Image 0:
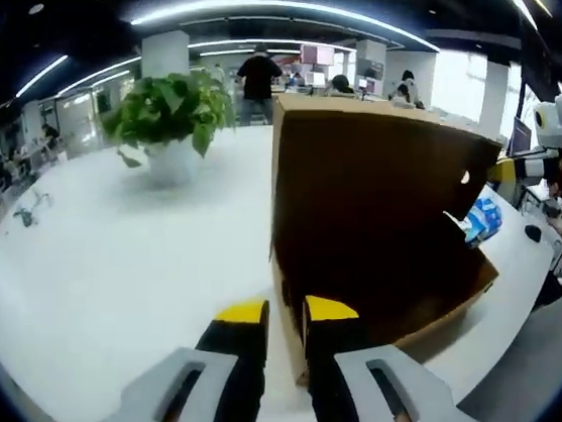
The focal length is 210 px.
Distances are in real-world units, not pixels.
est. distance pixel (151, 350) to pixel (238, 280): 16.8 centimeters
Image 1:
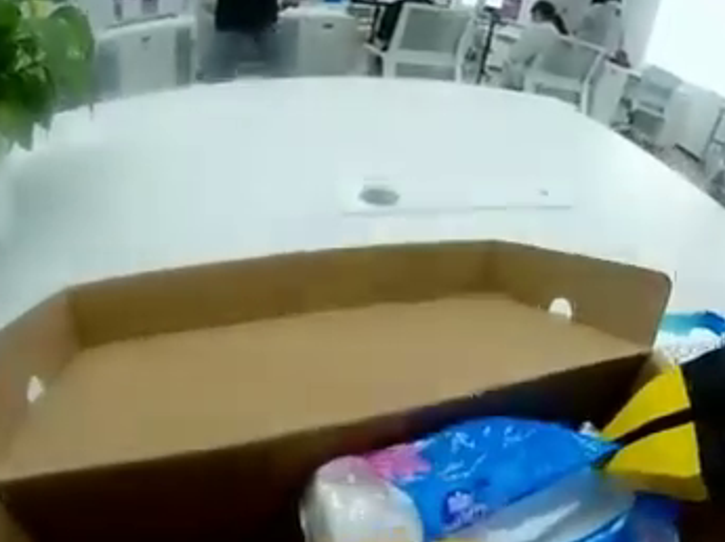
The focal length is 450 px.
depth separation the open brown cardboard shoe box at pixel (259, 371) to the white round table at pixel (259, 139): 38.7 centimeters
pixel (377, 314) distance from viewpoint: 27.6 centimeters
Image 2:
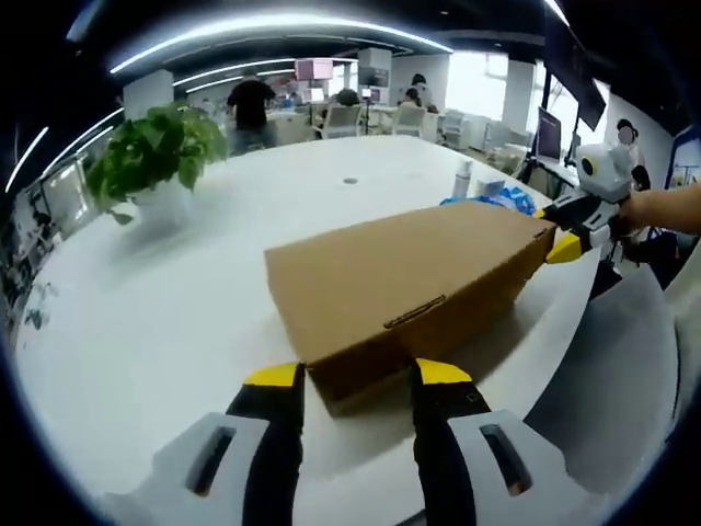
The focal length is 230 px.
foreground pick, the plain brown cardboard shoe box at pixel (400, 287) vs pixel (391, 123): the plain brown cardboard shoe box at pixel (400, 287)
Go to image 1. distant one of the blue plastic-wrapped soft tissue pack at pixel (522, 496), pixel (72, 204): pixel (72, 204)
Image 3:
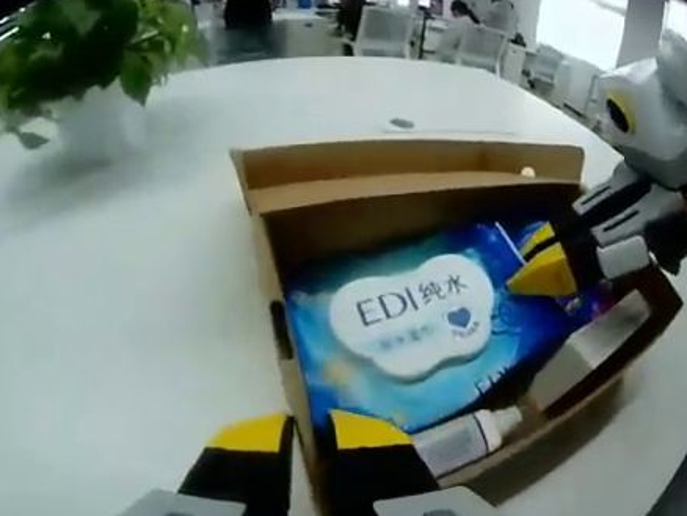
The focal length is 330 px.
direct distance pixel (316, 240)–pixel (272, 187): 13.6 centimeters
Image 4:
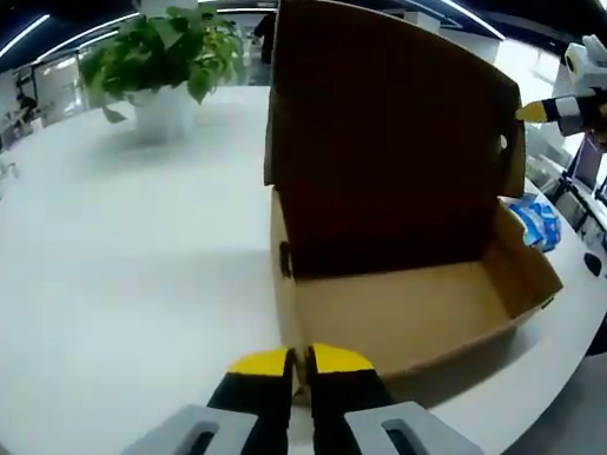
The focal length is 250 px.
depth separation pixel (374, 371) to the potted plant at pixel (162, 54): 22.1 centimeters
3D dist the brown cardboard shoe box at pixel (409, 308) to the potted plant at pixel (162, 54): 51.6 centimeters
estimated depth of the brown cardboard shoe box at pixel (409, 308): 21.4 centimeters
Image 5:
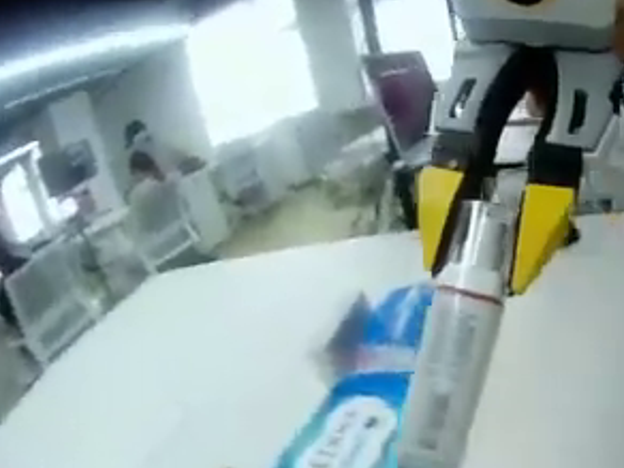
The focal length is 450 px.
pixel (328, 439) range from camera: 35.3 centimeters
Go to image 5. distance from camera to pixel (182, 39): 552.6 centimeters
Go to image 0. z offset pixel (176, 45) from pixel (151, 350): 346.3 centimeters
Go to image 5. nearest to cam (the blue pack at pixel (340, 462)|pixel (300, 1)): the blue pack at pixel (340, 462)
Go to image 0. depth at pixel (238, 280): 29.8 centimeters
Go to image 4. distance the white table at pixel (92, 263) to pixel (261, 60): 281.2 centimeters
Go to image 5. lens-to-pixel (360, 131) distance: 470.2 centimeters
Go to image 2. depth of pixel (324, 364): 9.2 centimeters
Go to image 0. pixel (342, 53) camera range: 474.7 centimeters
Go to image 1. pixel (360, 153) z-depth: 55.1 centimeters
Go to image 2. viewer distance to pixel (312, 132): 256.2 centimeters
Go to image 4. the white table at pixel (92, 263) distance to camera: 21.8 centimeters
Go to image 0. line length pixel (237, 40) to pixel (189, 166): 613.0 centimeters
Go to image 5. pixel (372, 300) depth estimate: 63.9 centimeters
